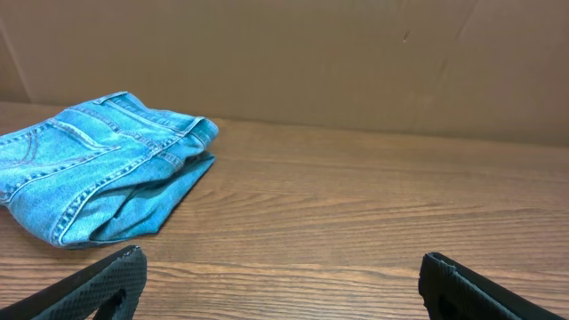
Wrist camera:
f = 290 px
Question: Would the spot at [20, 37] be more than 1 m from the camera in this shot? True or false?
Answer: false

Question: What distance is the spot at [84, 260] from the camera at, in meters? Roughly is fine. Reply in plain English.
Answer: The z-distance from the camera to the spot at [84, 260] is 0.28 m.

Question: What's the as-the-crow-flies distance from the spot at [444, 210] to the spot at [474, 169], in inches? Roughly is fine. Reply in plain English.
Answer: distance from the spot at [444, 210] to the spot at [474, 169] is roughly 7 in

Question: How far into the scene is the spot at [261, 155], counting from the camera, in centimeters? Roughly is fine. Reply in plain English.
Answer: The spot at [261, 155] has a depth from the camera of 50 cm.

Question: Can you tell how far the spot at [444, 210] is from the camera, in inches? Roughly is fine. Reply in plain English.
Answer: The spot at [444, 210] appears at a camera distance of 17 in.

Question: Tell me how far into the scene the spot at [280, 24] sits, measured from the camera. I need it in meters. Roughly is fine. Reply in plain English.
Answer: The estimated depth of the spot at [280, 24] from the camera is 0.51 m.

